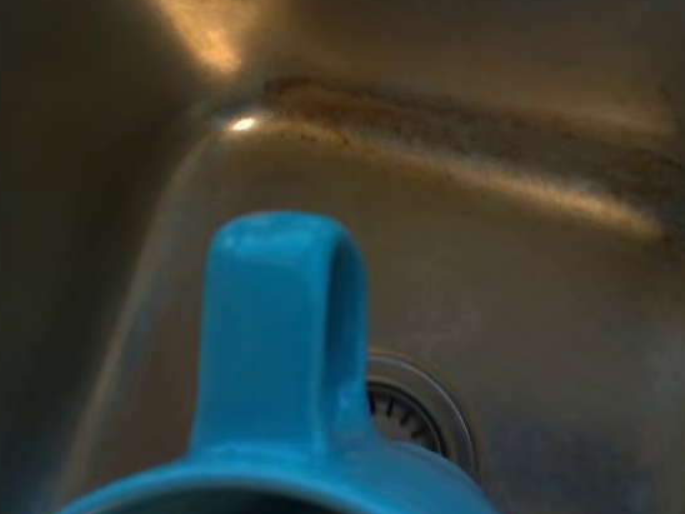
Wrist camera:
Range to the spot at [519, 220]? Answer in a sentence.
The photo places the spot at [519, 220] at a depth of 33.4 centimetres.
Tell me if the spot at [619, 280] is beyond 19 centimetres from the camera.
yes
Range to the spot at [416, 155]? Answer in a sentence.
Along the camera's viewing axis, the spot at [416, 155] is 34.6 centimetres out.
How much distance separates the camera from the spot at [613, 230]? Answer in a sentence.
Looking through the camera, the spot at [613, 230] is about 32.5 centimetres away.
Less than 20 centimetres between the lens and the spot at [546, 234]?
no
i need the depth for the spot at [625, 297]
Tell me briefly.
The spot at [625, 297] is at a depth of 32.0 centimetres.
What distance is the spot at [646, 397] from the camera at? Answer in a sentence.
The range from the camera to the spot at [646, 397] is 31.0 centimetres.
